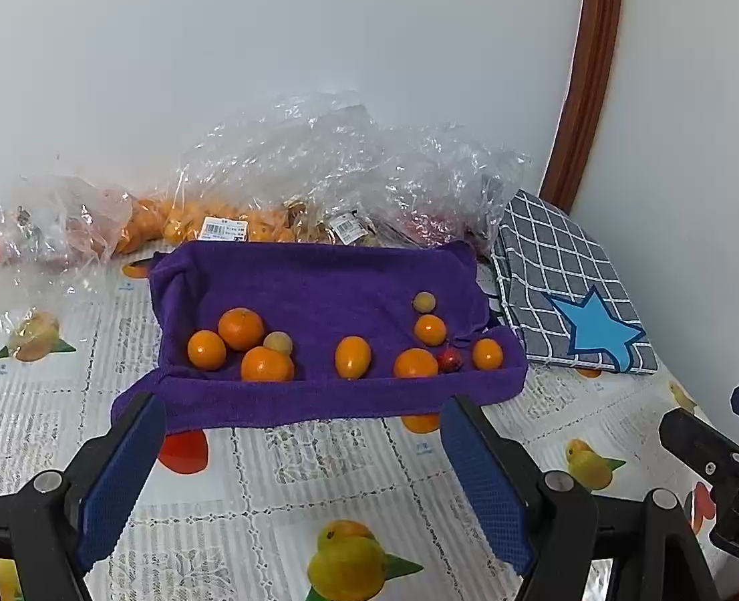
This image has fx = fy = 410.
Query: Check if the small red fruit @ (449, 359) is closer to camera than the purple towel @ (311, 292). Reply YES or NO.
Result: YES
Query: Compared with the surface at (341, 170), is the surface at (231, 263) farther from the camera? Reply YES or NO.
Result: NO
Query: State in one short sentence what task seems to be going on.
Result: A gripper seems to be about to pick up or sort small fruits on a purple cloth.
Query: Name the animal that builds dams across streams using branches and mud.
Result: The beaver
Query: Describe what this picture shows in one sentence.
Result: Two dark gripper fingers with blue pads face a purple cloth holding orange, tan and red fruits, on a table with a fruit-patterned cover, with clear plastic bags behind and a checked cloth with a blue star to the side.
Query: quick q: the surface at (131, 335) farther from cam than the surface at (450, 595)? Reply YES or NO.
Result: YES
